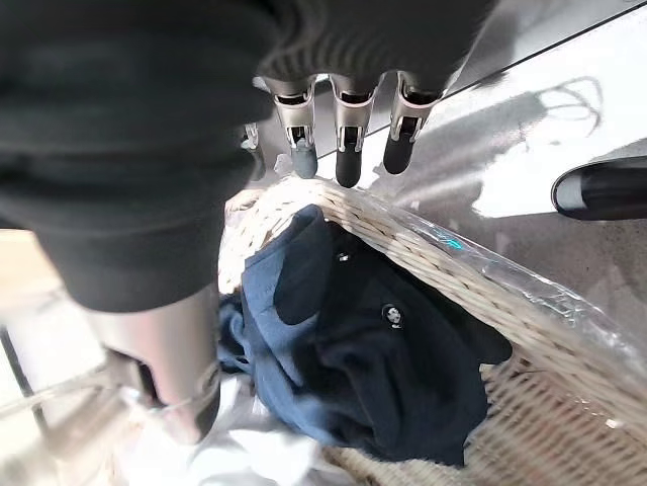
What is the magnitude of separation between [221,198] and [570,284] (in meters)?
0.556

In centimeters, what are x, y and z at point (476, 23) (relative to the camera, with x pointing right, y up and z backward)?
(3.6, 5.0, -6.7)

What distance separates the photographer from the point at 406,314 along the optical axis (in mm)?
177

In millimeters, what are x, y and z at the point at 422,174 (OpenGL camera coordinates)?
(188, 138, -526)

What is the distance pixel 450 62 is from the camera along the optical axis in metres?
0.083

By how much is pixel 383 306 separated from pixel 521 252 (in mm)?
411

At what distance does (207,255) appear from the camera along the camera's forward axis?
0.068m

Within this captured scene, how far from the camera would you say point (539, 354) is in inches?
5.92

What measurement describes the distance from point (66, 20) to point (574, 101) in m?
0.550

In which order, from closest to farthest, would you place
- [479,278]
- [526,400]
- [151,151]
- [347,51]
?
[151,151], [347,51], [479,278], [526,400]

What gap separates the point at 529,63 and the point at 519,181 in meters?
0.155

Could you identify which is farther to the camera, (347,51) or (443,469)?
(443,469)

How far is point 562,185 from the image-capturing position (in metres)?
0.421

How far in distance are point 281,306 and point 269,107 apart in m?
0.113

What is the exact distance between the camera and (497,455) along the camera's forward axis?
0.229 meters

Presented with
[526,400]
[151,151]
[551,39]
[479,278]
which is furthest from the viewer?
[551,39]

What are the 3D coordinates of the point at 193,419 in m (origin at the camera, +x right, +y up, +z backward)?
(-0.031, -0.044, -0.087)

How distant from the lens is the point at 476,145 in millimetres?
478

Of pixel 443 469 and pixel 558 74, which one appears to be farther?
pixel 558 74

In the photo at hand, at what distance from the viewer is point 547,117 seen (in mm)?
426

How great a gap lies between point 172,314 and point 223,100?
0.145ft

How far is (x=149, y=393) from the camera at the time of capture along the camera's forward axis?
0.077 m

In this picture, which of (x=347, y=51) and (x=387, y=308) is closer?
(x=347, y=51)
